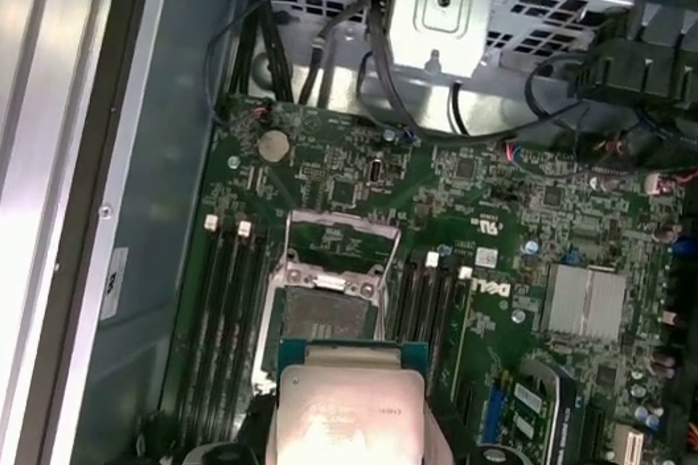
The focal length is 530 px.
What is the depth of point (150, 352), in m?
0.300
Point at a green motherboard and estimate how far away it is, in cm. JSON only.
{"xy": [526, 274], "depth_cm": 33.1}
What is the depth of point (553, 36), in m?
0.314
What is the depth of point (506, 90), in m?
0.352
